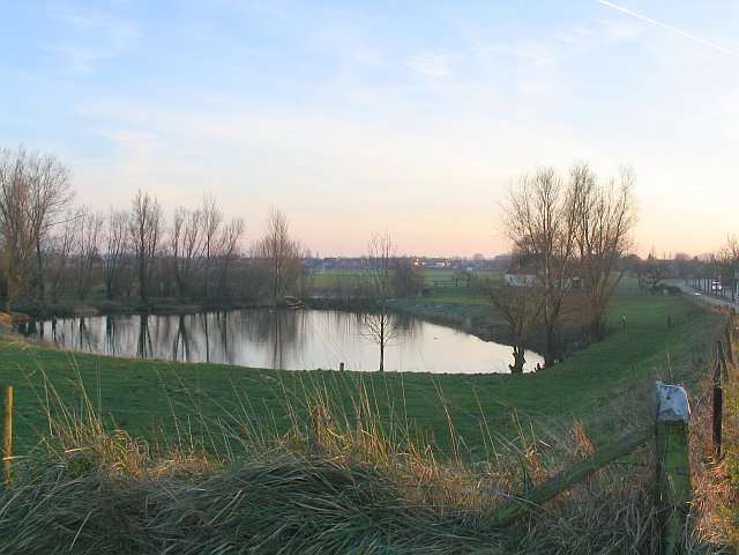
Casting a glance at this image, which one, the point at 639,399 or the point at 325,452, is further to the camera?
the point at 639,399

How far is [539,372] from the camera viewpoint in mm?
23297

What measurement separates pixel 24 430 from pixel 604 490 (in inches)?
334

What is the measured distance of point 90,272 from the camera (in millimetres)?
60375

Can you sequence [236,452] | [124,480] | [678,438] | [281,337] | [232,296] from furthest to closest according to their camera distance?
1. [232,296]
2. [281,337]
3. [236,452]
4. [124,480]
5. [678,438]

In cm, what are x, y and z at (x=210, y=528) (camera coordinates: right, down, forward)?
(-89, 140, 350)

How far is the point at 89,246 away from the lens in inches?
2457

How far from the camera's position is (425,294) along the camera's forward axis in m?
59.8

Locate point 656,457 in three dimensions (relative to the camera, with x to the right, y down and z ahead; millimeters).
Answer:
(1493, 934, 3256)

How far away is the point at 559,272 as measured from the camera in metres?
29.5

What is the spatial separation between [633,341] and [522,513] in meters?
27.1

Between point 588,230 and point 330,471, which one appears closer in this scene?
point 330,471

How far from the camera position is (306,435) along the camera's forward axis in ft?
13.3

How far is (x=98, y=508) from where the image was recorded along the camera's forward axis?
363cm

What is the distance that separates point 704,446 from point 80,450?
4278mm

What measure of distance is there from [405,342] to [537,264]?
24.2 feet

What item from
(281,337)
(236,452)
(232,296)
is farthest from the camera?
(232,296)

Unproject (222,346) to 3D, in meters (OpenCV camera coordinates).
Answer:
(-7.61, 3.55, 32.34)

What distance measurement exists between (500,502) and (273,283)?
5767 centimetres

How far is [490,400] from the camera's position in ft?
52.0

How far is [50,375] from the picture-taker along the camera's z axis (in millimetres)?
15070

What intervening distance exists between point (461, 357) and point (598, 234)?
10145mm
